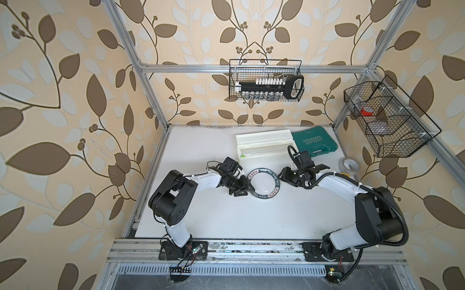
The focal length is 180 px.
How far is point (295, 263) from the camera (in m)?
0.727
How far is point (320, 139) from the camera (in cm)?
108.8
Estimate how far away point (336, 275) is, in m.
0.721
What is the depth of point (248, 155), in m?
0.985
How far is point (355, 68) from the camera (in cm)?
91.2
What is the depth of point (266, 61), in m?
0.924
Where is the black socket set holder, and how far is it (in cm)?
(291, 86), 85.5 cm
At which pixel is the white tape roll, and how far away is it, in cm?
(347, 166), 102.5 cm
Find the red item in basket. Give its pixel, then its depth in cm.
(363, 112), 82.3 cm
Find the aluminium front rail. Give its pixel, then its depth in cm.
(216, 251), 76.3 cm
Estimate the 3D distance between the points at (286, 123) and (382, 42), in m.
0.637
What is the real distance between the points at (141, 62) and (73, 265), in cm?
90.0
